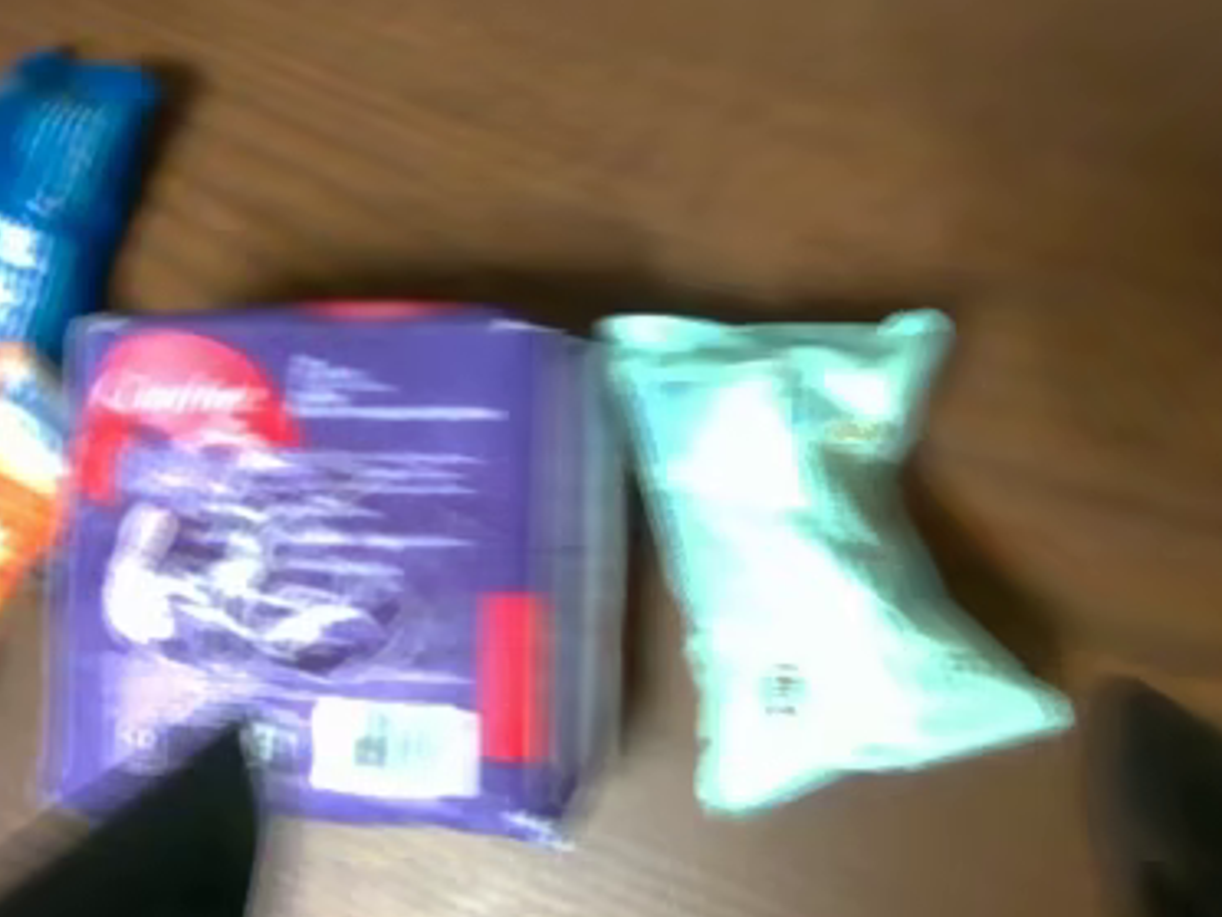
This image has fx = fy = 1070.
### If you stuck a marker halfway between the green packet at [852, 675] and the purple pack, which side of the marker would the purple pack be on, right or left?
Left.

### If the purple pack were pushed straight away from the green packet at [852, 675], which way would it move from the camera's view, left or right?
Left.

